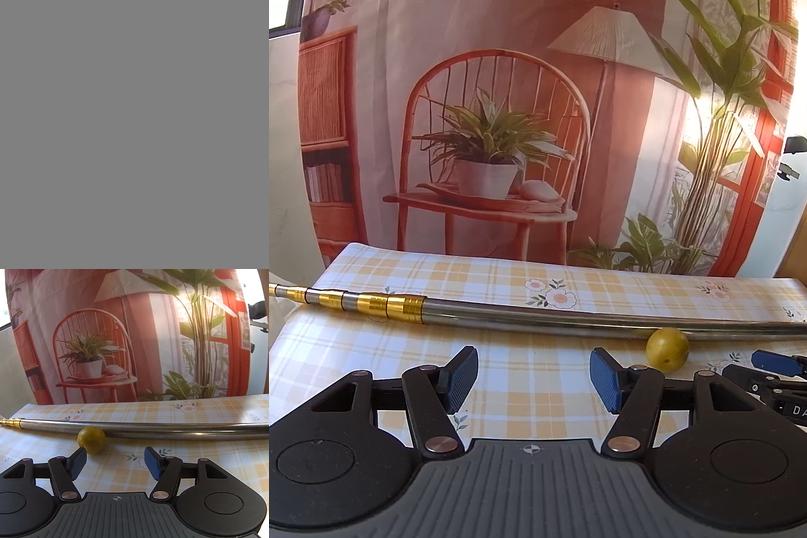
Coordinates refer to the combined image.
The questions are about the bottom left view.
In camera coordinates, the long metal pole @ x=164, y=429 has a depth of two hundred forty-four millimetres.
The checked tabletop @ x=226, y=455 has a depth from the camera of one hundred ninety-seven millimetres.
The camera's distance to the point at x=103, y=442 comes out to two hundred thirty-nine millimetres.
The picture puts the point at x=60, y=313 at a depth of five hundred eighty-two millimetres.
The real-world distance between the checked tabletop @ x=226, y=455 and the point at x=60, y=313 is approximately seven hundred ninety-five millimetres.
